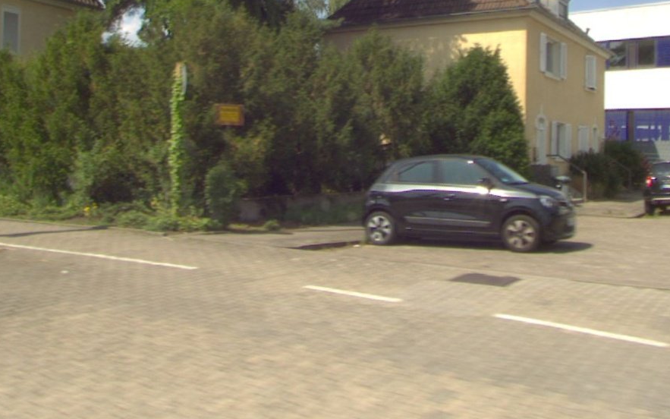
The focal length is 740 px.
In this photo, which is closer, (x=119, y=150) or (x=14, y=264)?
(x=14, y=264)

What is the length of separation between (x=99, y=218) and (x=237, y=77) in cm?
400

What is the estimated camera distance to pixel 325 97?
17.8 m

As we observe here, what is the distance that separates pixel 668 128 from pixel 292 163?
32159 mm

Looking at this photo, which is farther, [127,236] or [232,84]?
[232,84]

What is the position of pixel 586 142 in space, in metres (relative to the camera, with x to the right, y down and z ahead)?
(10.48, -2.75, 31.63)

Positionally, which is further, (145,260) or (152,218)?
(152,218)

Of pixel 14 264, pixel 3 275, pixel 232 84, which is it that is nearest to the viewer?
pixel 3 275

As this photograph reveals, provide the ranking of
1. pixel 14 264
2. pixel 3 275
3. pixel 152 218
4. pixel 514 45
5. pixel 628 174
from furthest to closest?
pixel 628 174 → pixel 514 45 → pixel 152 218 → pixel 14 264 → pixel 3 275

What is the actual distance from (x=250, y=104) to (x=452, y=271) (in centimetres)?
714

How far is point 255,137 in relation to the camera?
1459cm

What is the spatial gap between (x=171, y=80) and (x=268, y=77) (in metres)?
1.93

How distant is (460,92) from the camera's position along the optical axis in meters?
22.9

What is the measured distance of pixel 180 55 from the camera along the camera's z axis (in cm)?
1445

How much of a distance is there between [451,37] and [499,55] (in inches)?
119

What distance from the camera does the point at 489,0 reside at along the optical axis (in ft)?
85.1

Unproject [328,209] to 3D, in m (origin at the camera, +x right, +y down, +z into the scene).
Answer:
(-0.15, -0.02, 17.08)

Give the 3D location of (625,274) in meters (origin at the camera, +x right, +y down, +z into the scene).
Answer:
(3.71, 0.78, 9.85)

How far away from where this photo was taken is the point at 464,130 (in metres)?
22.6

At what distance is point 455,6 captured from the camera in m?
26.5

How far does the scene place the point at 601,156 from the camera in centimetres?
3015

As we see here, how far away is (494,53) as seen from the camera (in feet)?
78.5

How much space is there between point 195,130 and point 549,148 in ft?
55.7
